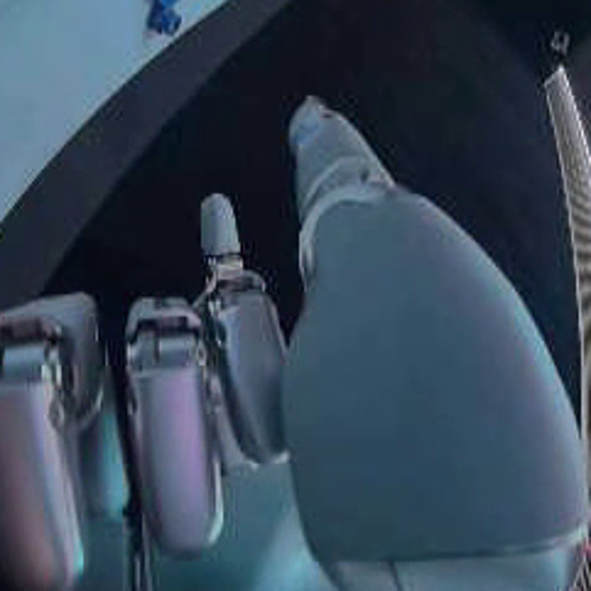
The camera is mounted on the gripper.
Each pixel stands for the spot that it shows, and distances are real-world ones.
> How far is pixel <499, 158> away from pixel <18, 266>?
About 1.654 m apart.
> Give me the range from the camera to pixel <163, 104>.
Pixel <163, 104> sits about 0.335 m away.
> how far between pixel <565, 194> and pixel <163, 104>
~2.109 m
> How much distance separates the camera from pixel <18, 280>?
Roughly 0.224 m.
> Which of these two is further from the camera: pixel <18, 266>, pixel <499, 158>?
That would be pixel <499, 158>.
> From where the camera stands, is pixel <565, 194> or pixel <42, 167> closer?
Pixel <42, 167> is the nearer one.
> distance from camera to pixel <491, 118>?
1.372 m.
